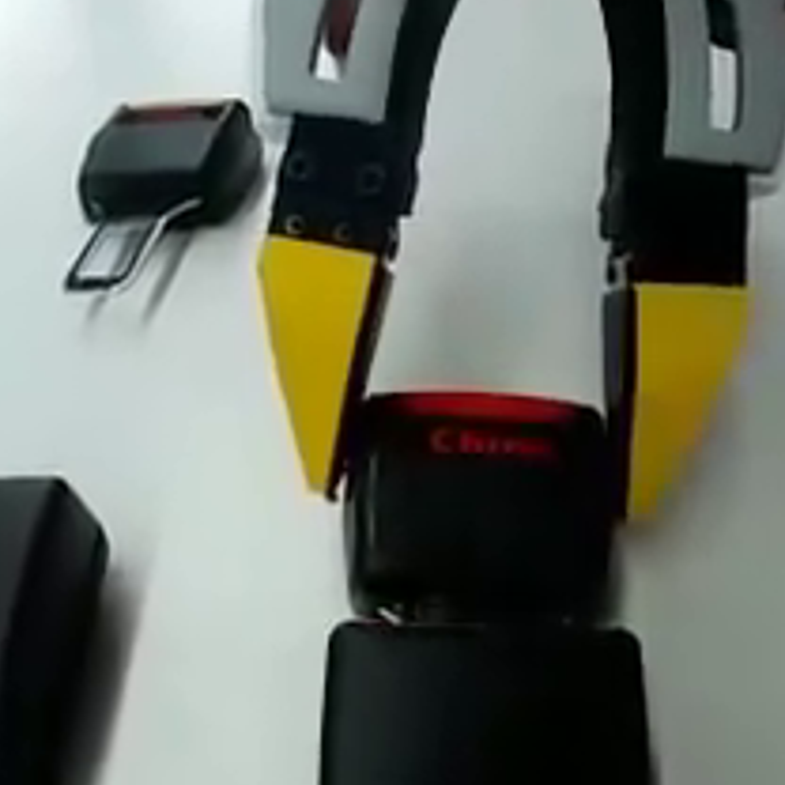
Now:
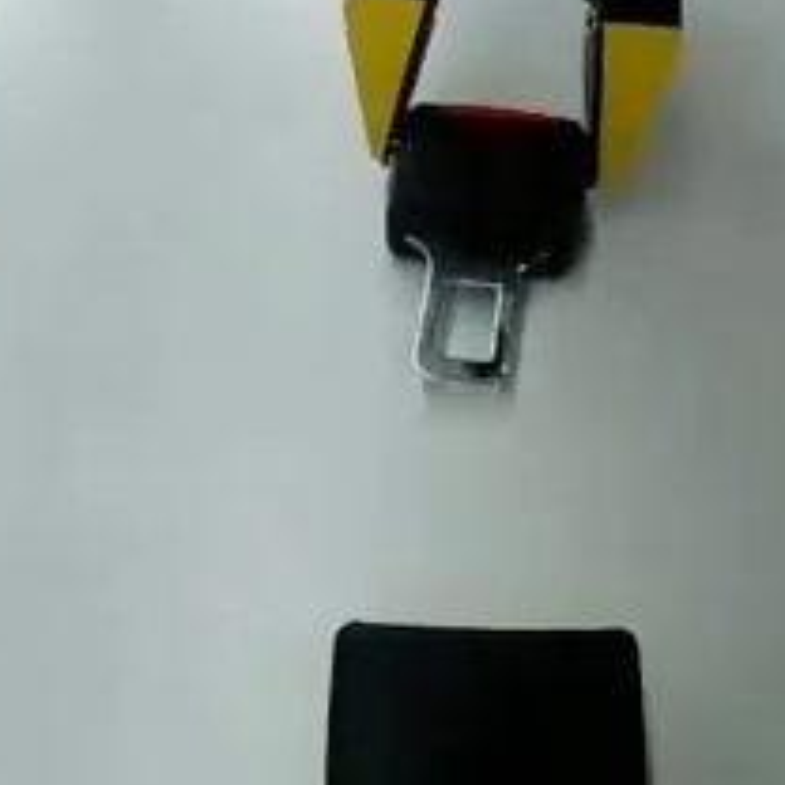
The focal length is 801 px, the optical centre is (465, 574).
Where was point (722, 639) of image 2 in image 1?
[240, 529]
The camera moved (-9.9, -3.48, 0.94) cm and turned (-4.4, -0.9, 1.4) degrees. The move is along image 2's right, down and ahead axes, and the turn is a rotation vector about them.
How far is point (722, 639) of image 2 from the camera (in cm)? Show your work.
In image 1: (240, 529)
Lens distortion: too large to triangulate
Depth ≈ 15.8 cm
